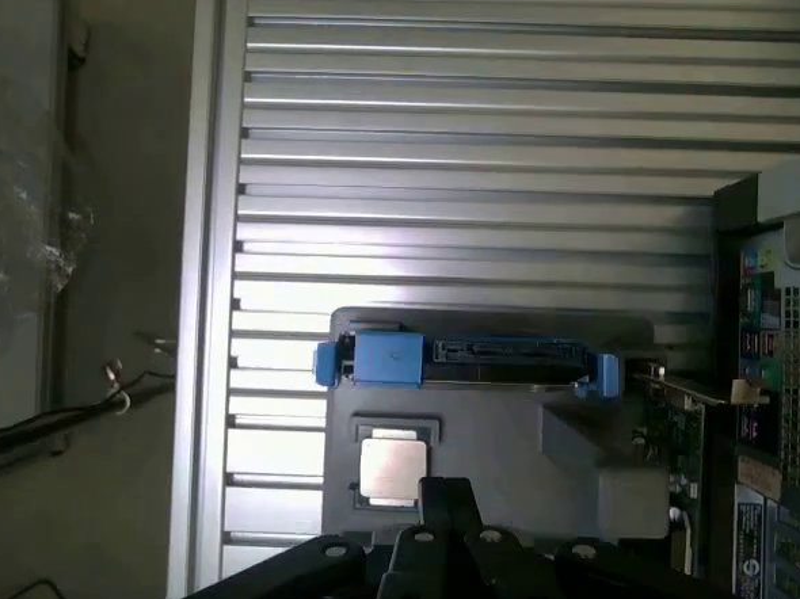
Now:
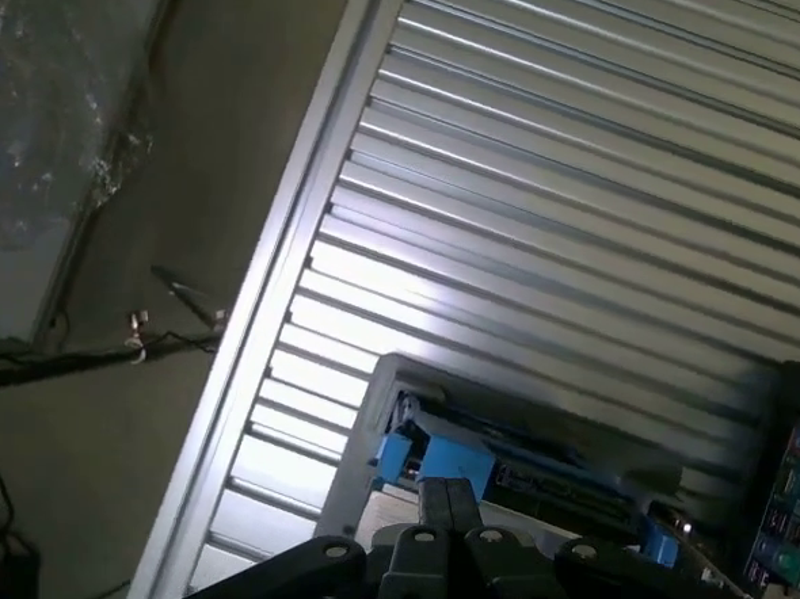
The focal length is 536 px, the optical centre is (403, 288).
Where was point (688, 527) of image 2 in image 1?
[663, 371]
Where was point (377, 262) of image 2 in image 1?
[303, 225]
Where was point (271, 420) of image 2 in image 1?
[250, 407]
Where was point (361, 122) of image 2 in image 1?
[247, 99]
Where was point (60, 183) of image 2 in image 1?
[16, 280]
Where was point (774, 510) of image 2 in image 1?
[746, 333]
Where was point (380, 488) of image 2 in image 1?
[369, 435]
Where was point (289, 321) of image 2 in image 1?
[238, 308]
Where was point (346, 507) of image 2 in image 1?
[344, 467]
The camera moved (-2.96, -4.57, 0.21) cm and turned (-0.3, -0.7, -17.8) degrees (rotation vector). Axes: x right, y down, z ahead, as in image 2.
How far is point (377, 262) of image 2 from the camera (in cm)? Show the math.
Same point in image 1: (303, 225)
Lens distortion: small
With the camera's turn undone = (303, 225) rotated by (0.3, 0.7, 17.8) degrees = (334, 196)
Disparity in y = 196 − 262 = -66 px
Pixels from centre = 196 − 288 = -92 px
Depth = (focal length × move down − pixels from centre × move ahead) / disparity = (536 × (-4.57) − (-92) × 0.21) / (-66) = (-2449.52 − (-19.32)) / (-66) = -2430.2 / (-66) = 36.8 cm
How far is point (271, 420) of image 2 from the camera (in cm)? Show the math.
Same point in image 1: (250, 407)
Lens distortion: small
With the camera's turn undone = (250, 407) rotated by (0.3, 0.7, 17.8) degrees = (229, 352)
Disparity in y = 352 − 420 = -68 px
Pixels from centre = 352 − 288 = 64 px
Depth = (focal length × move down − pixels from centre × move ahead) / disparity = (536 × (-4.57) − 64 × 0.21) / (-68) = (-2449.52 − 13.44) / (-68) = -2462.96 / (-68) = 36.2 cm
